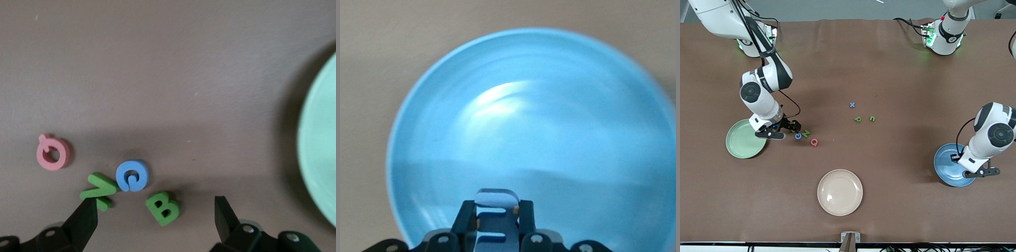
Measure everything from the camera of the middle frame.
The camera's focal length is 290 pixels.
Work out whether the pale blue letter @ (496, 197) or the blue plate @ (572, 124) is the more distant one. The blue plate
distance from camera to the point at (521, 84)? 20.1 cm
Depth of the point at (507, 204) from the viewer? 15.0 cm
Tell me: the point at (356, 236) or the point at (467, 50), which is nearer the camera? The point at (467, 50)
